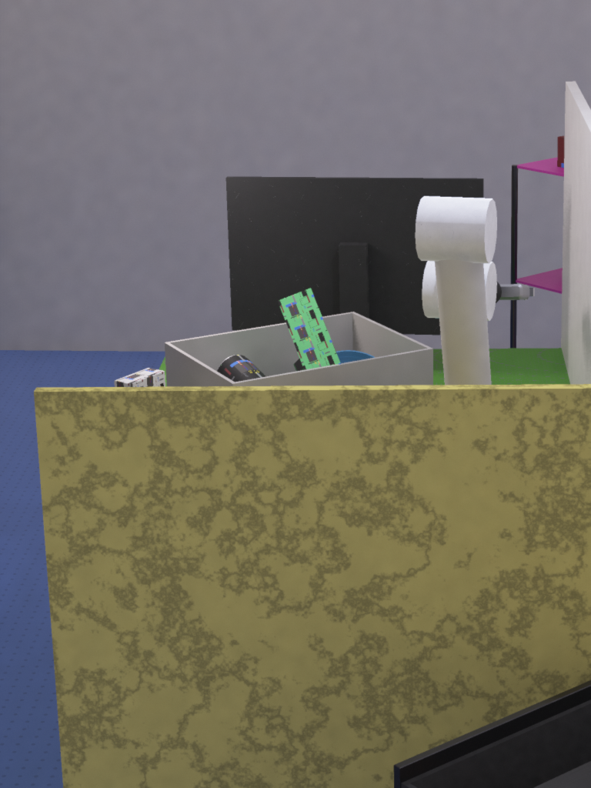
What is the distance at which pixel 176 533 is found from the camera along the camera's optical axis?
2721 mm

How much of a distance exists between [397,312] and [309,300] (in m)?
0.42

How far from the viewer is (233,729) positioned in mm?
2815

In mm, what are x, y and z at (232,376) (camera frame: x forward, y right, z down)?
(3362, -115, -32)

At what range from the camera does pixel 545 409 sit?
2623mm

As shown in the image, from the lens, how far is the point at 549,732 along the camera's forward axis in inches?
99.12

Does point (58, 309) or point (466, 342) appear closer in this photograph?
point (466, 342)

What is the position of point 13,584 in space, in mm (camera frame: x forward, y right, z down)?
(4566, -701, 473)

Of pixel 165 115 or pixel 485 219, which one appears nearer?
pixel 485 219

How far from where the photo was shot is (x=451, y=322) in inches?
115.47

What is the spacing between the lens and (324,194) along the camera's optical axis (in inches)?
143.36

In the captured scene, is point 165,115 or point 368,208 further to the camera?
point 165,115

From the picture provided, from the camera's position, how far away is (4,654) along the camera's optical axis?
418.7 cm

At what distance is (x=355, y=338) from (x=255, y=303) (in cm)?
26.4

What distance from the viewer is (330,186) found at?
3.63 m

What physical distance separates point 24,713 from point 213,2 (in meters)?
2.96

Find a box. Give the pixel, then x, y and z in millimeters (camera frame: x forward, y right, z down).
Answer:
(308, 330), at (3286, 24, -114)

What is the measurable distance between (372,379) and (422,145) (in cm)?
299.7
